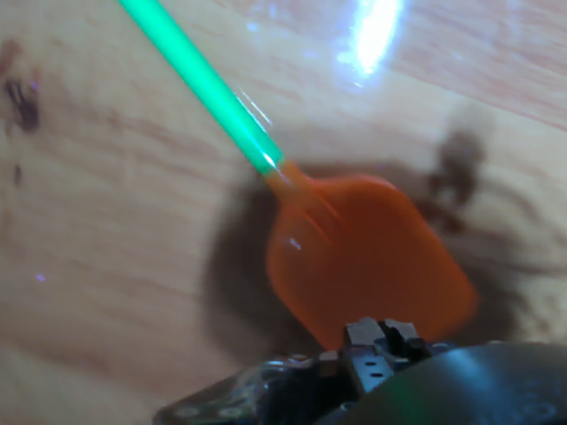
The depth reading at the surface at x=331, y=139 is 34.6 cm.
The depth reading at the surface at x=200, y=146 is 35.3 cm.
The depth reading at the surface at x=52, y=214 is 37.1 cm.
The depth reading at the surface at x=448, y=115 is 33.7 cm.
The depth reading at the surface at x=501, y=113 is 33.4 cm.
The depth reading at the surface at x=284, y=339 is 37.4 cm.
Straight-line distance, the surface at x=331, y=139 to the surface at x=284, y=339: 14.2 cm.
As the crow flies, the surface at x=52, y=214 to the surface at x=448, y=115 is 27.2 cm.
